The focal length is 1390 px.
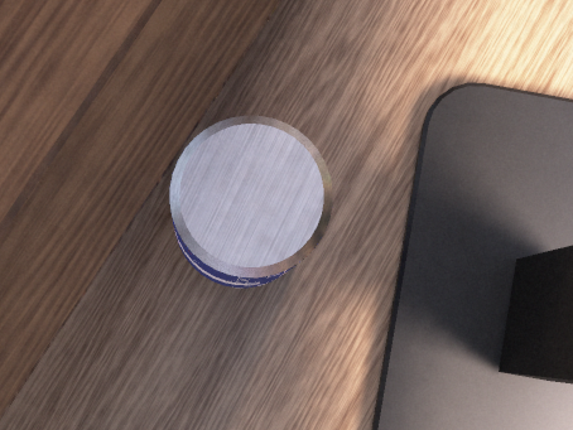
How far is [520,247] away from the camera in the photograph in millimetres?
676

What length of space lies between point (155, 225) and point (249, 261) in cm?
13.1

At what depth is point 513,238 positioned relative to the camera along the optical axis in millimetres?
676

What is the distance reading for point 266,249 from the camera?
1.822ft

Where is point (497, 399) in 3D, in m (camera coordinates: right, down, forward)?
(0.101, 0.088, 0.669)

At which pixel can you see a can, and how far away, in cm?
[249, 201], 55.7 cm

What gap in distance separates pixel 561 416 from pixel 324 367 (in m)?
0.115

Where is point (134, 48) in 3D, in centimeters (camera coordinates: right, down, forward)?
(-7.3, -8.0, 66.8)

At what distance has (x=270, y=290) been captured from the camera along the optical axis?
0.676 m

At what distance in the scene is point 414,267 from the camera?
2.203 ft

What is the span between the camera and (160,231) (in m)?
0.675

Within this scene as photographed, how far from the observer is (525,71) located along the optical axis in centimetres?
69.4

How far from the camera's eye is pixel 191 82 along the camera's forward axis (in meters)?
0.669
